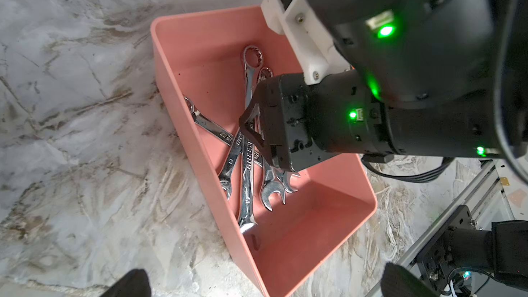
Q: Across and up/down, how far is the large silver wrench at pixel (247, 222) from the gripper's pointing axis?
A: left 2.1 centimetres / down 10.7 centimetres
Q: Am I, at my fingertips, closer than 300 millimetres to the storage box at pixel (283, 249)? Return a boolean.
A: true
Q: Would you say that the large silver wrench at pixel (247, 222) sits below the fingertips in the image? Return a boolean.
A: false
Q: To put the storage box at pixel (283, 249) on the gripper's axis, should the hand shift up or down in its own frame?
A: down
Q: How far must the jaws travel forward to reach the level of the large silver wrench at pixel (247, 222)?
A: 14.0 centimetres
